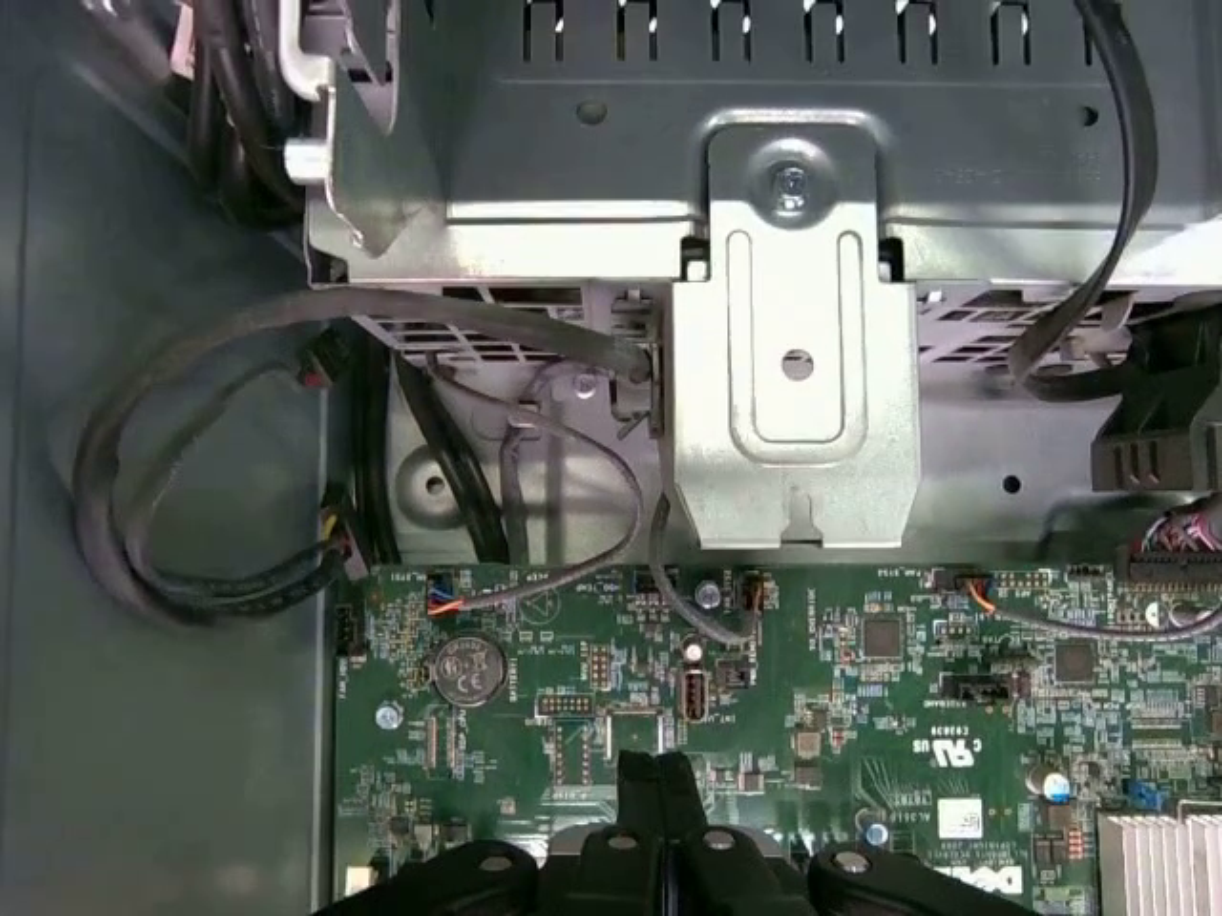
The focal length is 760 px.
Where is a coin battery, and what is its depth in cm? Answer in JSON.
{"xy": [463, 665], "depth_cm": 21.8}
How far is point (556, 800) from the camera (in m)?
0.221
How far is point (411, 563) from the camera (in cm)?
24.3
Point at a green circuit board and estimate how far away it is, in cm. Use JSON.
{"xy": [575, 632], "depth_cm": 22.4}
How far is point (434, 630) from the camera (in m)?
0.224
